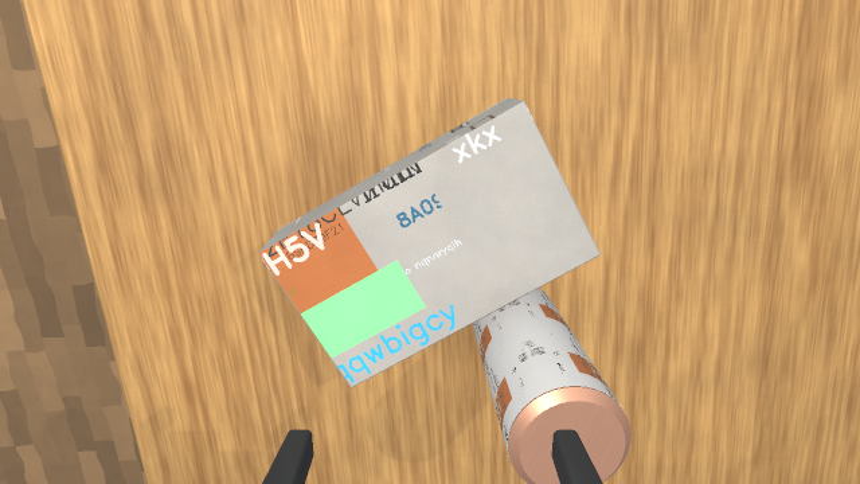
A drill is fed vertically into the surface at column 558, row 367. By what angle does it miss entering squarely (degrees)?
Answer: 90 degrees
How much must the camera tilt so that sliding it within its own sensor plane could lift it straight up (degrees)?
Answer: 74 degrees
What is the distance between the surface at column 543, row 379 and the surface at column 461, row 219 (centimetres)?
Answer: 9.3 cm
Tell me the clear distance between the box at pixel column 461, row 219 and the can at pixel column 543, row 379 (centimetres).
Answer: 0.6 cm
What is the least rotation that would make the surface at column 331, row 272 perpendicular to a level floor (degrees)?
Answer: 90 degrees
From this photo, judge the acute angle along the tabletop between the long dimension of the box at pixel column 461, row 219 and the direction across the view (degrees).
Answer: 29 degrees
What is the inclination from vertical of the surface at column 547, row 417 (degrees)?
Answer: 88 degrees
